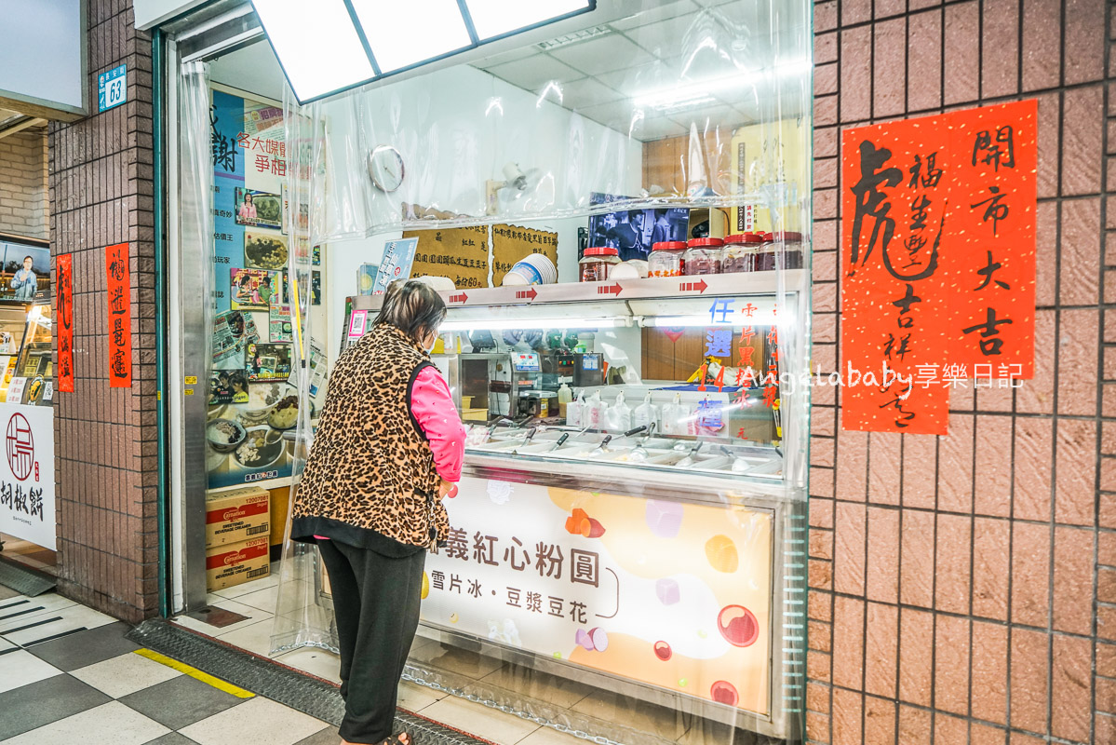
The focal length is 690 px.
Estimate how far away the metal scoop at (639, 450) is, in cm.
278.9
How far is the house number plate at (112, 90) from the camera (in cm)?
356.4
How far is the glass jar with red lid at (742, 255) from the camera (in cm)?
243.8
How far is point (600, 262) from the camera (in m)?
2.824
